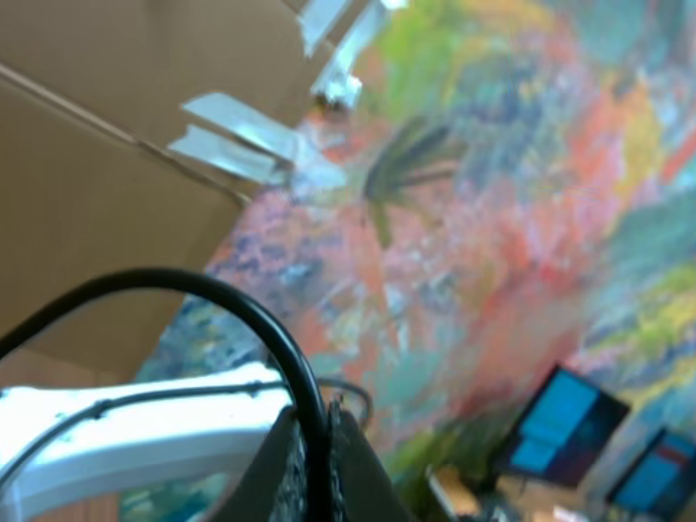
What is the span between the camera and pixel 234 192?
84.2 cm

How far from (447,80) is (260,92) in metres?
0.37

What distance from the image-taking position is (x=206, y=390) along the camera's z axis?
1.059 ft

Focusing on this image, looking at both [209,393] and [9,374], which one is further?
[9,374]

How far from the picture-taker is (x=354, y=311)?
110.8 centimetres

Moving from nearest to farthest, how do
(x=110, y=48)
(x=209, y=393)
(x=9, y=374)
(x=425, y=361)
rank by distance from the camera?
(x=209, y=393) → (x=110, y=48) → (x=9, y=374) → (x=425, y=361)

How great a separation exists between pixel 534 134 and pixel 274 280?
25.85 inches

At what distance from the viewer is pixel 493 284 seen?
125.7 cm

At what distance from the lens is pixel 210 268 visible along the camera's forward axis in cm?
90.6

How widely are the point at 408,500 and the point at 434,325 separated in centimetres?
75.0

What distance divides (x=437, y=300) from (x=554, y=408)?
50.2cm

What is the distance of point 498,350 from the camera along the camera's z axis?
140.4 centimetres

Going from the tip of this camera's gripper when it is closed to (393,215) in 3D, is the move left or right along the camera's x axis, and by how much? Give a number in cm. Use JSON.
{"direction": "right", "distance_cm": 10.3}

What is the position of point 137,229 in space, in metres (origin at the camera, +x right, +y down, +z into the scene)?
(-0.368, -0.054, 0.802)

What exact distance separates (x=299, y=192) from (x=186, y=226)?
0.22 meters

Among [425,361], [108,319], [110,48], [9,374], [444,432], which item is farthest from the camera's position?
[444,432]

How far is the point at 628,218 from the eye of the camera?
134.0 cm

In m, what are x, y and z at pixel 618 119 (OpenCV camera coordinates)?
(0.640, -0.335, 1.144)

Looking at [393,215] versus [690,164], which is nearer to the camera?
[393,215]

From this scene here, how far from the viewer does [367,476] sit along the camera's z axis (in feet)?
0.21

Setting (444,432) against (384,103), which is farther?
(444,432)

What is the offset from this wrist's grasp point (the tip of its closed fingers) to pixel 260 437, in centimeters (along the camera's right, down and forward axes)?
(-5.2, 8.3, 21.4)

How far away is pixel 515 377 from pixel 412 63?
3.458 ft

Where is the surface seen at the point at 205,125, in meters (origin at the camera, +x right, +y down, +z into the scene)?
(-0.236, -0.224, 0.766)

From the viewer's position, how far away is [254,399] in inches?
12.93

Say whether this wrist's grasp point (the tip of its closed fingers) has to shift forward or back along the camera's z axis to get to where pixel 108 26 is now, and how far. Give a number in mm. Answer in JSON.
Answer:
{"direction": "forward", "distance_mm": 551}

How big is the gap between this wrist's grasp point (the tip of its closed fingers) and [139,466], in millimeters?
240
